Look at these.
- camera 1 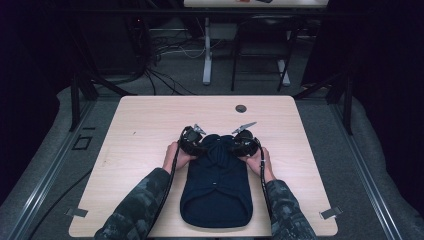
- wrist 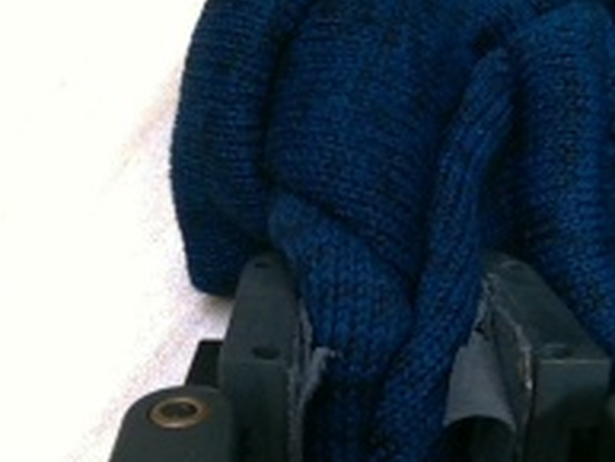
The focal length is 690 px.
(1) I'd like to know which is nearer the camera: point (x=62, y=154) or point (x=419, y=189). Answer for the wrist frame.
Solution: Point (x=419, y=189).
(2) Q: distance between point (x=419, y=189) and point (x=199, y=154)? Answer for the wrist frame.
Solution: Roughly 31 mm.
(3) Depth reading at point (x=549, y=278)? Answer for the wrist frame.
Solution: Roughly 90 mm.
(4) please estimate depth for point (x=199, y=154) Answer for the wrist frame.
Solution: Roughly 96 mm.
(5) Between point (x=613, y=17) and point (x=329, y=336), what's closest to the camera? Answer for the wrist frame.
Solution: Point (x=329, y=336).
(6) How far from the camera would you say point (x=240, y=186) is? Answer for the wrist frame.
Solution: Roughly 94 mm.
